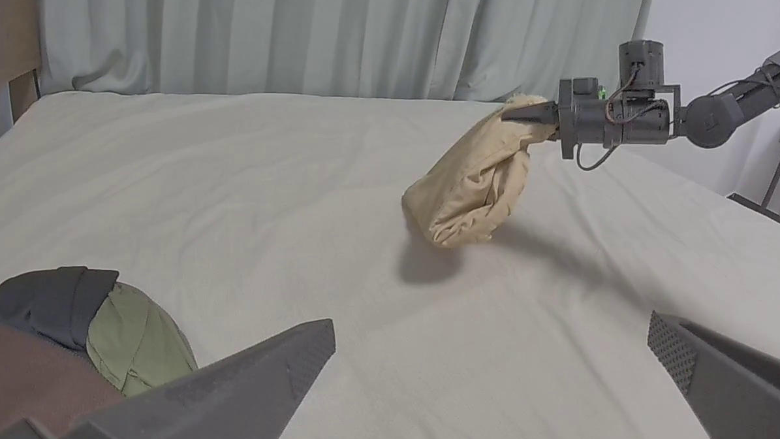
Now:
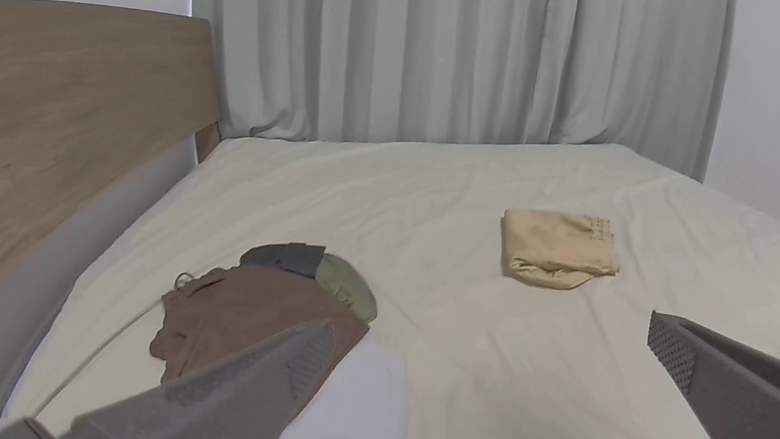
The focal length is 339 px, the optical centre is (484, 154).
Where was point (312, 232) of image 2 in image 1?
[111, 238]
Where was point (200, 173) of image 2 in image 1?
[0, 143]
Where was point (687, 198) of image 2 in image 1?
[623, 168]
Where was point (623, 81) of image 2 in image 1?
[540, 35]
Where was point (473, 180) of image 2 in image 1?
[365, 143]
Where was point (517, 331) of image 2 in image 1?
[473, 413]
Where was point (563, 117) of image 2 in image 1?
[472, 69]
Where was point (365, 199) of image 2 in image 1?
[203, 175]
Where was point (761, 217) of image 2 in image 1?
[697, 188]
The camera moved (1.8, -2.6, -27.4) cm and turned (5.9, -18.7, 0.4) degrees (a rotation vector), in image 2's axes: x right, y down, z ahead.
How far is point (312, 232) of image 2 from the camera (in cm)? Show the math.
In image 1: (111, 238)
Lens distortion: too large to triangulate
Depth ~ 67.4 cm
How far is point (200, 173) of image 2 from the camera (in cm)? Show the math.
In image 1: (0, 143)
Lens distortion: too large to triangulate
Depth ~ 84.3 cm
